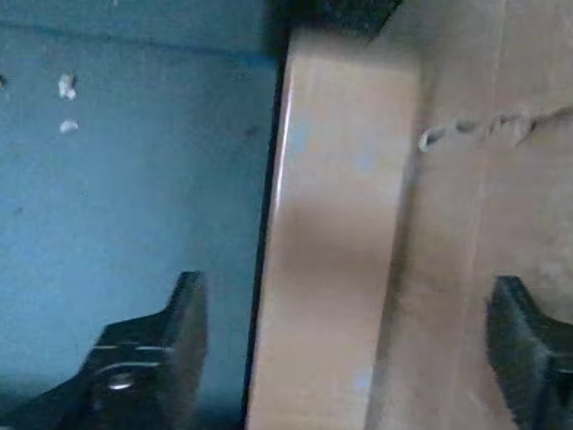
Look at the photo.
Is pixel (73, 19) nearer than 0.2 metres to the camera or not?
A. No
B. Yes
A
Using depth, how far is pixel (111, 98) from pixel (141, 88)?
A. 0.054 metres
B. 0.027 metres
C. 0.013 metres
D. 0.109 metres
C
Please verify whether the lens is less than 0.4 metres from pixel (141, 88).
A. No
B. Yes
B
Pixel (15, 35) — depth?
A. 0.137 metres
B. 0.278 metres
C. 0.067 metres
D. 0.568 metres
B
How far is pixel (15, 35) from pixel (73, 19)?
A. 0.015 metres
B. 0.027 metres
B
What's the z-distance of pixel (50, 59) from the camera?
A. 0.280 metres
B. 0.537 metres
A
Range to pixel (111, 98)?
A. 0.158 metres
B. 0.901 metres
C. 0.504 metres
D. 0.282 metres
D
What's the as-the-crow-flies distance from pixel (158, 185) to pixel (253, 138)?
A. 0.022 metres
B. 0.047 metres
B
